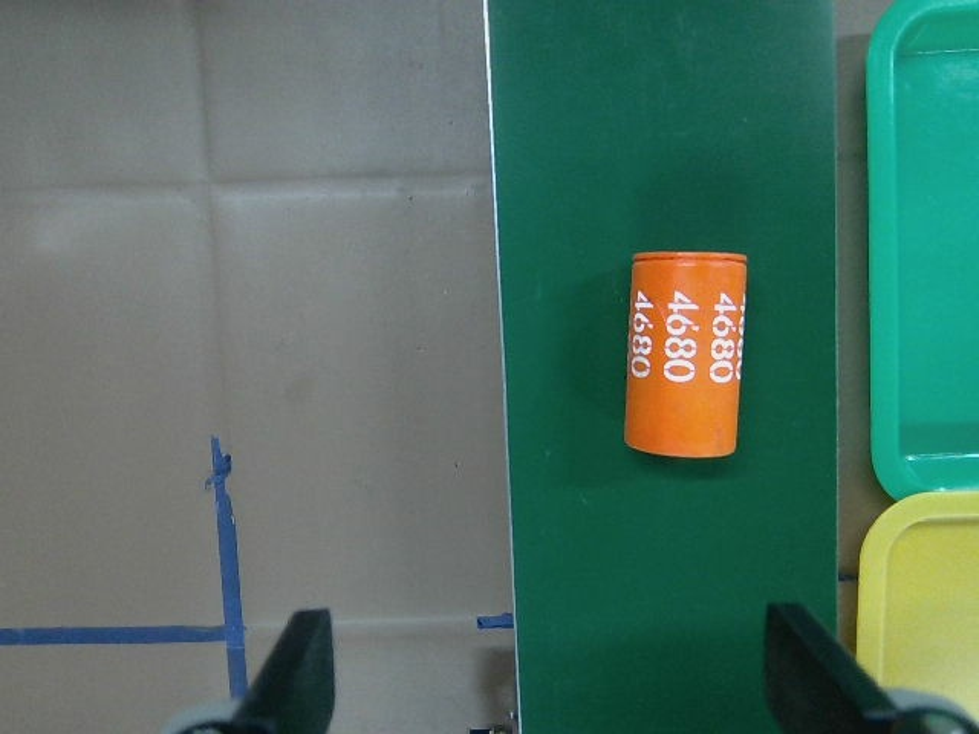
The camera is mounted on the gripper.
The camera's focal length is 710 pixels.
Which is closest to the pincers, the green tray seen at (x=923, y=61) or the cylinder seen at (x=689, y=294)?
the cylinder
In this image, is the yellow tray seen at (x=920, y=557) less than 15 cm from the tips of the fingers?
no
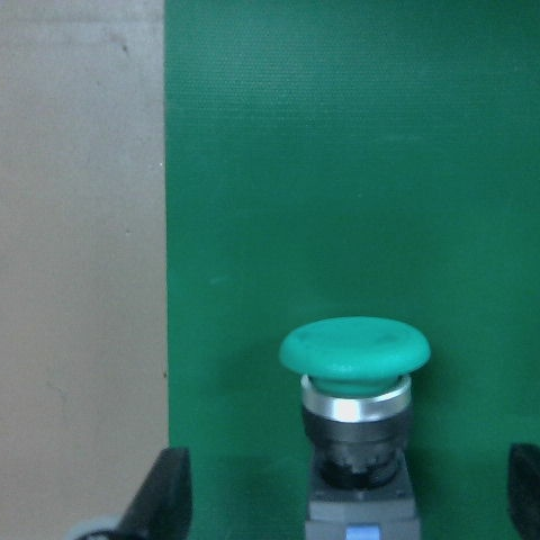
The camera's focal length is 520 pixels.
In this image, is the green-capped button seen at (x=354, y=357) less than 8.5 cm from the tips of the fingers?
yes
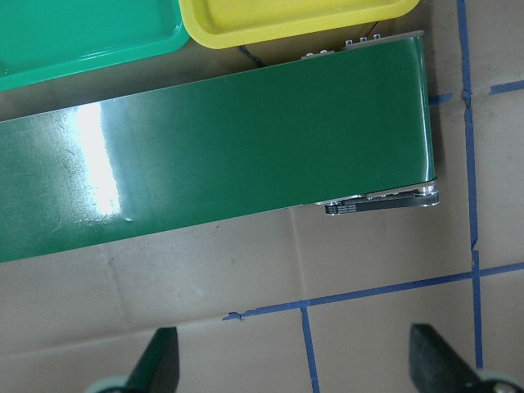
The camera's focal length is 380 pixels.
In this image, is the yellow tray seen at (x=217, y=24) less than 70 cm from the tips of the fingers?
yes
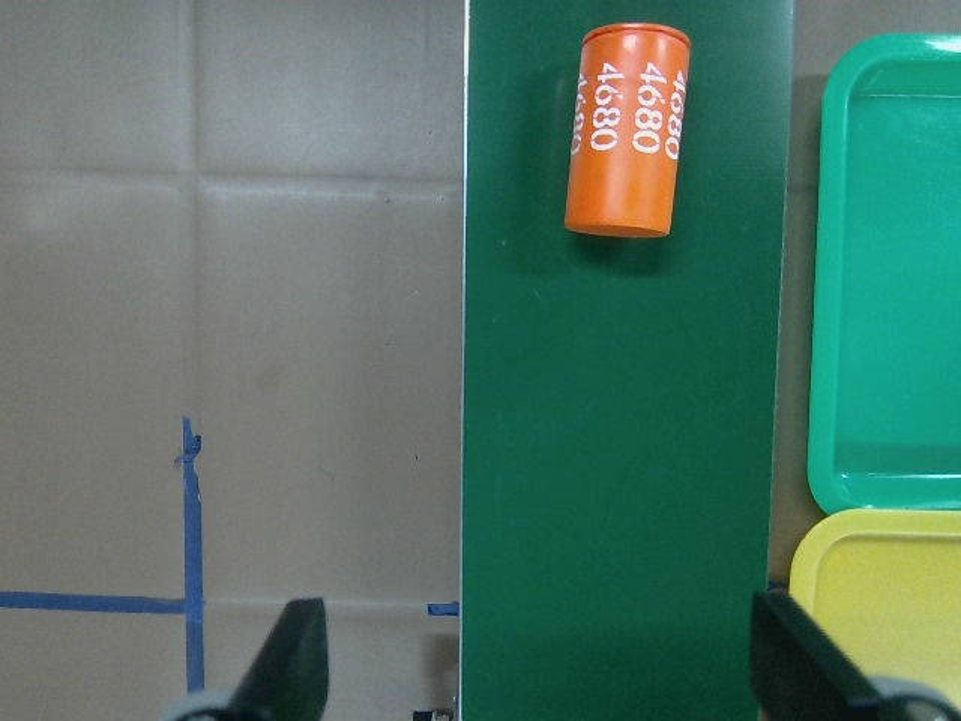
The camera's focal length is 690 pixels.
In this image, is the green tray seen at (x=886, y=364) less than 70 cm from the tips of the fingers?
yes
